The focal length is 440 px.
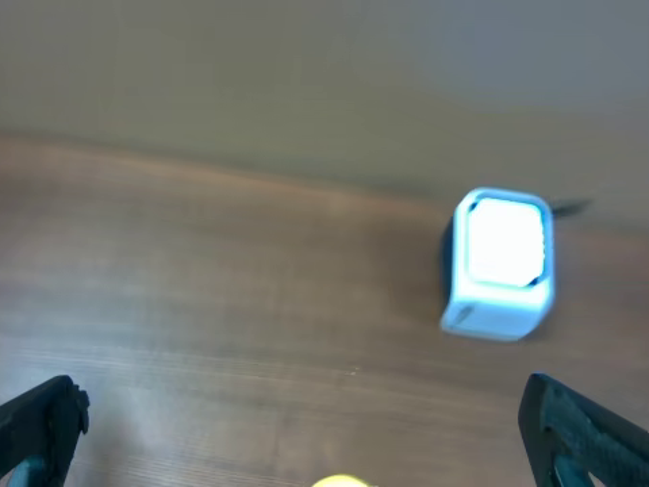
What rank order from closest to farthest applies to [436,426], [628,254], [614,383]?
1. [436,426]
2. [614,383]
3. [628,254]

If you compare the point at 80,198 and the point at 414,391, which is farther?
the point at 80,198

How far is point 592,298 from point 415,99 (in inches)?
11.56

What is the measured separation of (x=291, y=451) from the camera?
364mm

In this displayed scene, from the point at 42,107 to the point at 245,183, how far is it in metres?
0.263

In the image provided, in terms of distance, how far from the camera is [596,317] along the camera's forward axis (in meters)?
0.482

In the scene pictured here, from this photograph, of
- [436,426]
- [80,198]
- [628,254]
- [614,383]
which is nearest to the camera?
[436,426]

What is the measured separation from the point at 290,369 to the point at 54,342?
0.724 ft

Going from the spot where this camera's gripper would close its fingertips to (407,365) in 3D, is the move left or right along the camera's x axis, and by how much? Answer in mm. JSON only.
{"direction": "right", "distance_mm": 85}

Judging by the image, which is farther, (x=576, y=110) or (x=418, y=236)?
(x=418, y=236)

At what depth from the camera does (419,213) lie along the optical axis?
54.5 centimetres

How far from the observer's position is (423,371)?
42.1 cm

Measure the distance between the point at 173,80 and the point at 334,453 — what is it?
16.07 inches

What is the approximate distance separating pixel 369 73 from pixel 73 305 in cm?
37.4

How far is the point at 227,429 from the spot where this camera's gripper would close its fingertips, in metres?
0.309

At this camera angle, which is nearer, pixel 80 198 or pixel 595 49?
pixel 595 49

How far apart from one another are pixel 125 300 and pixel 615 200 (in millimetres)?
567

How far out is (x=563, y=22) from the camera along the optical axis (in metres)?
0.387

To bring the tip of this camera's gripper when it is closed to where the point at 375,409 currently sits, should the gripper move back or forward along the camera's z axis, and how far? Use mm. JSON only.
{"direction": "forward", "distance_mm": 299}

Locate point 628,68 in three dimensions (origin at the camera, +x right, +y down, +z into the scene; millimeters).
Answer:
(277, -160, 411)

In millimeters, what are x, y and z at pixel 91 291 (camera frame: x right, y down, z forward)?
(-236, 49, 429)

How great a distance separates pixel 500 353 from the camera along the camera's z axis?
0.442m

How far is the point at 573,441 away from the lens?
0.079 meters

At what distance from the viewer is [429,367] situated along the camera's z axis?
42.4 centimetres

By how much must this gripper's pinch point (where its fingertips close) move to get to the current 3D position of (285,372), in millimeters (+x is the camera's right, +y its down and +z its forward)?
(-30, 86, 309)

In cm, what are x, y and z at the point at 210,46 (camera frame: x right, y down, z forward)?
(-11.5, -19.9, 43.6)

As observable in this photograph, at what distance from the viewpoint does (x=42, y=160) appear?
53.0cm
